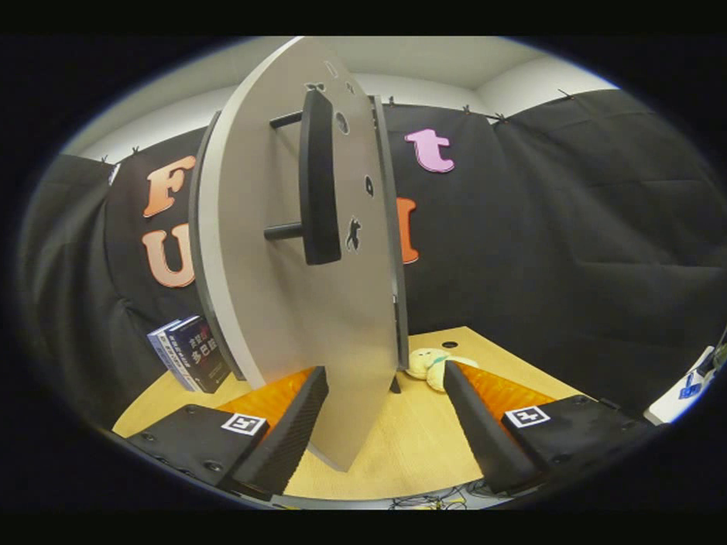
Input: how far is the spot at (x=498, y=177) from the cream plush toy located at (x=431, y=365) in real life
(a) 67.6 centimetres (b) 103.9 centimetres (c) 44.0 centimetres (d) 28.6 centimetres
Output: b
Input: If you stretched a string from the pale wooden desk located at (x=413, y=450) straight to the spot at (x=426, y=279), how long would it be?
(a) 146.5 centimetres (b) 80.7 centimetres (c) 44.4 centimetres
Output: b
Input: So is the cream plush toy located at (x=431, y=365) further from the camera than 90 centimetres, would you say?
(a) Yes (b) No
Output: b
